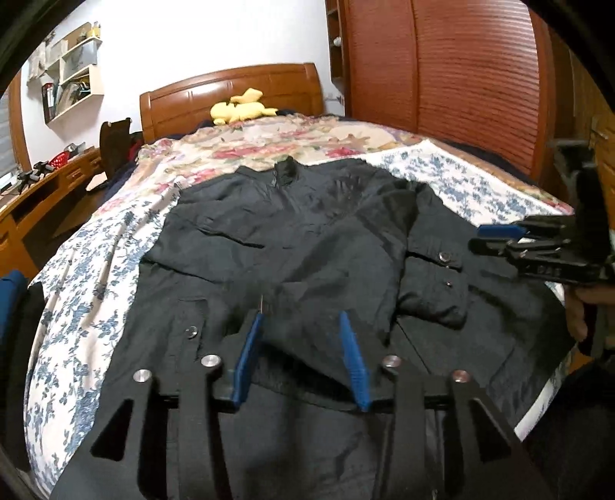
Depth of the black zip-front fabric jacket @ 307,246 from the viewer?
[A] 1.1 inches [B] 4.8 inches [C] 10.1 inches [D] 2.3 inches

C

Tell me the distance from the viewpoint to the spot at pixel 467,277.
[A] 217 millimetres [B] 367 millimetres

A

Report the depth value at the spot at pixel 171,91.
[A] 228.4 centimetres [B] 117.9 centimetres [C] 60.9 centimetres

B

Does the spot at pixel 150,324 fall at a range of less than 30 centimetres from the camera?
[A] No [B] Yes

B

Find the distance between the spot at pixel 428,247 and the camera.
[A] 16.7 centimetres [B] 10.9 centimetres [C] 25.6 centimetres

C

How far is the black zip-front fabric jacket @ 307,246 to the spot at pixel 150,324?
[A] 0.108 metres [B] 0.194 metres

B

